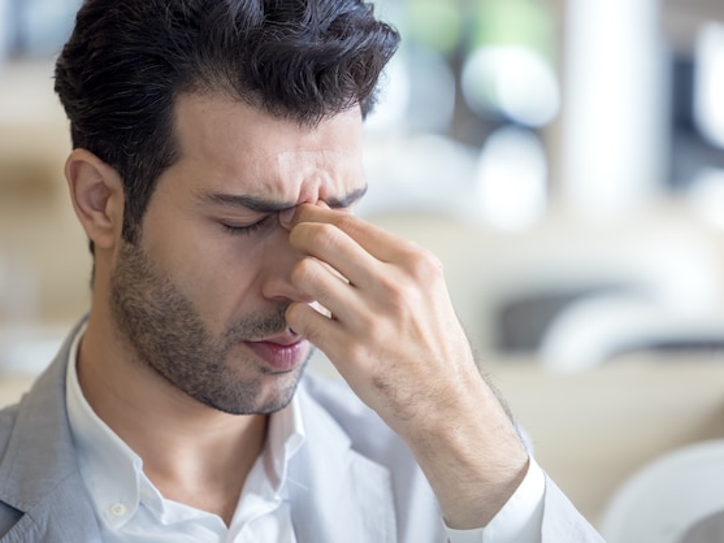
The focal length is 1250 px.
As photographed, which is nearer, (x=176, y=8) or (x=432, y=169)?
(x=176, y=8)

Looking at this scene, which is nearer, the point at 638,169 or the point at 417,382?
the point at 417,382

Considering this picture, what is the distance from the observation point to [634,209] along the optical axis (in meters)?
3.95

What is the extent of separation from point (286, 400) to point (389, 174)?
345cm

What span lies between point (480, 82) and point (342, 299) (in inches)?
163

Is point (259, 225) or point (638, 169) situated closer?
point (259, 225)

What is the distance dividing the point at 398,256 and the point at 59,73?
1.46 feet

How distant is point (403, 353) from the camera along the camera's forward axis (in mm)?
1171

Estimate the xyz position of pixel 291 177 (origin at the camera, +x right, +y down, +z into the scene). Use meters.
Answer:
(-0.07, -0.09, 1.24)

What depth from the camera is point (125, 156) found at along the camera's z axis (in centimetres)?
130

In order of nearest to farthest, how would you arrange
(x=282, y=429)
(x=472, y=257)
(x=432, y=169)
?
(x=282, y=429) → (x=472, y=257) → (x=432, y=169)

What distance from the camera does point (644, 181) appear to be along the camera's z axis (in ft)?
16.9

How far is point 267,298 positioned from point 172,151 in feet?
0.59

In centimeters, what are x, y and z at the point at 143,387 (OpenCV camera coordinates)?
(-23, 13, 134)

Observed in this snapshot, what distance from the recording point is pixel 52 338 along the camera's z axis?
3.31 m

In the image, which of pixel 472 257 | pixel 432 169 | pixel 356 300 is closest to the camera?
pixel 356 300

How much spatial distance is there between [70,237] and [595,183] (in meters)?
2.17

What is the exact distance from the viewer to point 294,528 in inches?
53.3

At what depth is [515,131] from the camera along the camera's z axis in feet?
16.9

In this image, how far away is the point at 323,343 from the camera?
1189 mm

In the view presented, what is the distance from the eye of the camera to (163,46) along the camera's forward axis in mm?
1258

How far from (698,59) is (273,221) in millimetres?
4264

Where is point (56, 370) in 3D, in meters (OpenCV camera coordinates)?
(-0.33, 0.11, 1.35)
